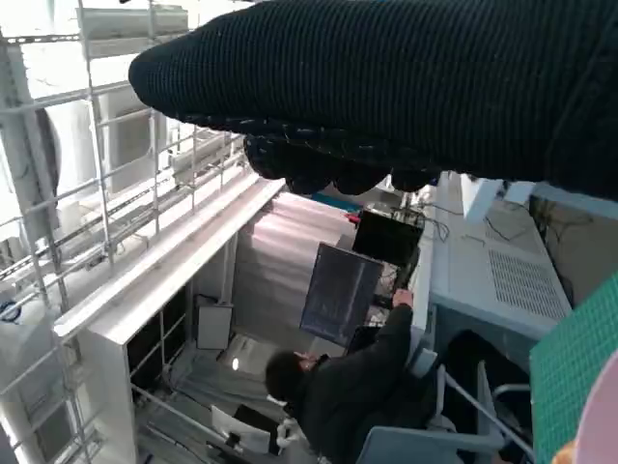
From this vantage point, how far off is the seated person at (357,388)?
Maybe 45.9 in.
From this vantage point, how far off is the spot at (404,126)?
Maybe 2.5 in.
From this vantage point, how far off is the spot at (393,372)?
Maybe 46.5 in.
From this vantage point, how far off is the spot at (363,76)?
Maybe 2.5 in.
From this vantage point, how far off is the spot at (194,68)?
Maybe 2.9 in.
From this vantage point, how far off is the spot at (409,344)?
Maybe 47.4 in.
